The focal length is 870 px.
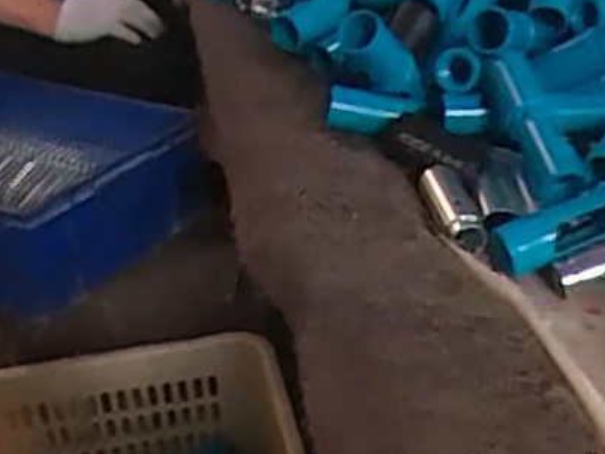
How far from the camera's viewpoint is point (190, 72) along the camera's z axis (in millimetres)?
1220

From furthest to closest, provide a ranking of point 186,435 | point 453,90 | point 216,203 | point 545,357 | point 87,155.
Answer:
point 216,203, point 87,155, point 186,435, point 453,90, point 545,357

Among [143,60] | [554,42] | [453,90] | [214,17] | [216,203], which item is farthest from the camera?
[216,203]

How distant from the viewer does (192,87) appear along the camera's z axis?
121.7cm

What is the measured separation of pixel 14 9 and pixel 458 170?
2.984 ft

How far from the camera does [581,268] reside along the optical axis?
1.488ft

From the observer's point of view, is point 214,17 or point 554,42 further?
point 214,17

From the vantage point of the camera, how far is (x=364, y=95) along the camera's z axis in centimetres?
60.6

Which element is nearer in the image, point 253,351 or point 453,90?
point 453,90

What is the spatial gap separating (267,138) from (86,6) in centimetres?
79.7

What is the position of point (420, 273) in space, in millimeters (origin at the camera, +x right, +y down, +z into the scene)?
(61, 24, 451)

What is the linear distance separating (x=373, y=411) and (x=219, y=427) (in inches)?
23.75

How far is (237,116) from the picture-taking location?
25.02 inches

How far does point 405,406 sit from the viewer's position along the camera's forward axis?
1.229 feet

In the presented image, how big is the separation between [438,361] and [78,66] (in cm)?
100.9

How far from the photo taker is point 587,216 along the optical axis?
0.48 metres

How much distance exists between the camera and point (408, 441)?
0.36 meters

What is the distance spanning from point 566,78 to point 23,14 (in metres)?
0.90

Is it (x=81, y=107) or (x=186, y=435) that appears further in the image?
(x=81, y=107)

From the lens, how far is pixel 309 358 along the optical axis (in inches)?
16.94

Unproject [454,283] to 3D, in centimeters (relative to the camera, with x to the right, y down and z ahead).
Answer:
(7.6, 2.8, 43.3)

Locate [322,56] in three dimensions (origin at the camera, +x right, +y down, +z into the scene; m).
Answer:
(0.016, -0.136, 0.687)

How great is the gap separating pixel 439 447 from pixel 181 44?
1.00 meters
